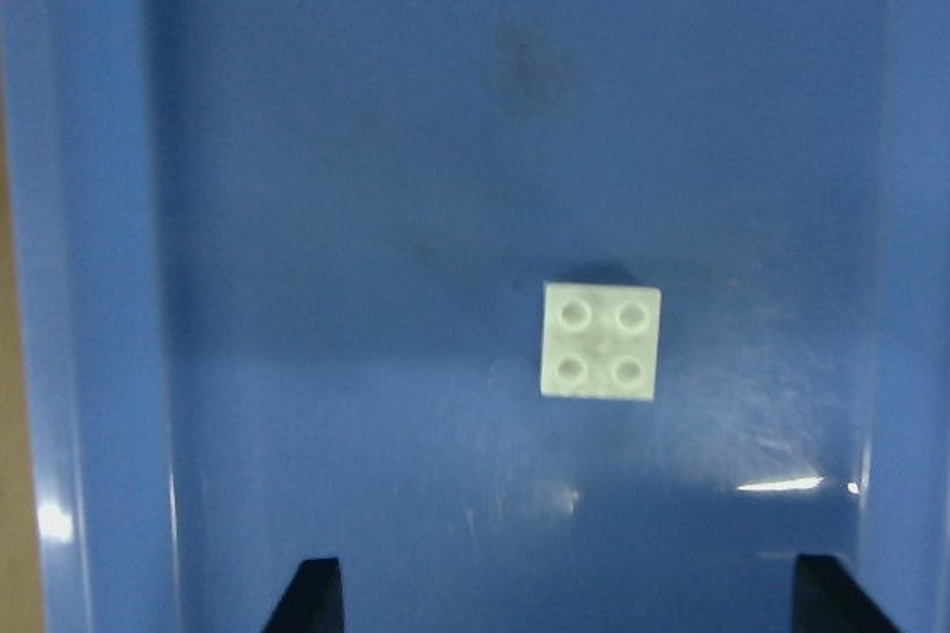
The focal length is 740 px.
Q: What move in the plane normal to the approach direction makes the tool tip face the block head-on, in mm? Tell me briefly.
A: Move the gripper 11 mm right and 42 mm up.
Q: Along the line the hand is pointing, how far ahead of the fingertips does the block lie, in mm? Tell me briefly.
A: Around 49 mm to go.
